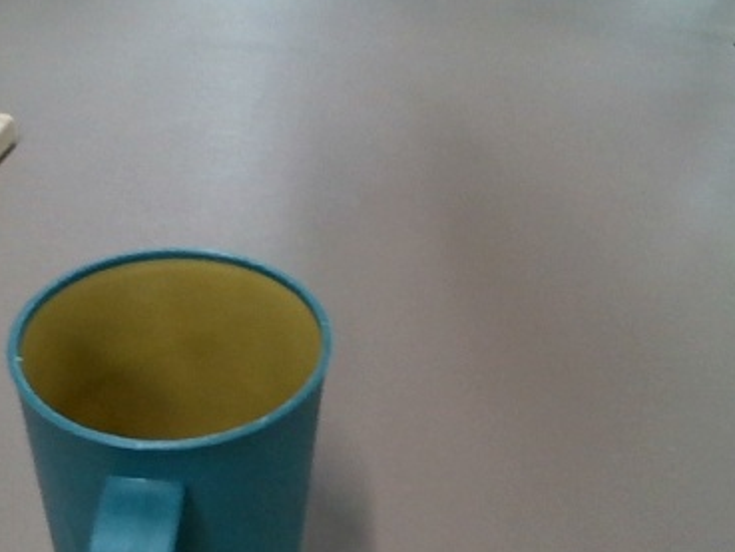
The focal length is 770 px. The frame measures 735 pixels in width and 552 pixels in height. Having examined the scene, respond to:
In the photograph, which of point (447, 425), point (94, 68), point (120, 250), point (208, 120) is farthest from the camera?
point (94, 68)

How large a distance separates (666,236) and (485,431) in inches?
8.92

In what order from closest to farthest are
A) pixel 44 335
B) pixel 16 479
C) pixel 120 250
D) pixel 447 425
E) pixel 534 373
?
1. pixel 44 335
2. pixel 16 479
3. pixel 447 425
4. pixel 534 373
5. pixel 120 250

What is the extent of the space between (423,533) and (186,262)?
4.96 inches

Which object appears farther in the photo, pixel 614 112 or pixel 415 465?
pixel 614 112

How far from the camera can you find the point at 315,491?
0.899 ft

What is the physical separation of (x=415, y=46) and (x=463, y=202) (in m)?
0.33

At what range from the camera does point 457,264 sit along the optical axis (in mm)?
425

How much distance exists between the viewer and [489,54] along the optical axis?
77.1cm

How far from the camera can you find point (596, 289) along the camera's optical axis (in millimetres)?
419

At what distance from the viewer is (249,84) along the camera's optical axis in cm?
62.9

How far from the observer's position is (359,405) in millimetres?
317

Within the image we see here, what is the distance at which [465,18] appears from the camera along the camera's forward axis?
0.88 m

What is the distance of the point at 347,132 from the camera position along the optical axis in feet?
1.86

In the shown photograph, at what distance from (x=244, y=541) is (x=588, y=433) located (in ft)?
0.60

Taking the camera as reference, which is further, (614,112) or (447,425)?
(614,112)

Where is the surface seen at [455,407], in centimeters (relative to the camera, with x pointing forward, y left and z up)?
(32.4, -3.6, -5.5)

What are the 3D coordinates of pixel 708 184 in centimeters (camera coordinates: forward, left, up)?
(55.6, -22.7, 6.1)

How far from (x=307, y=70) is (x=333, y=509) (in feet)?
1.58

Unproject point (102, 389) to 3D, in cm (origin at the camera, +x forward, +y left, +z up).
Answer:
(22.1, 7.9, -3.4)

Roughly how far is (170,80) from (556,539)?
48.4 cm

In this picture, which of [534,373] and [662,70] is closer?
[534,373]

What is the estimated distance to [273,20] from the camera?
0.80 meters
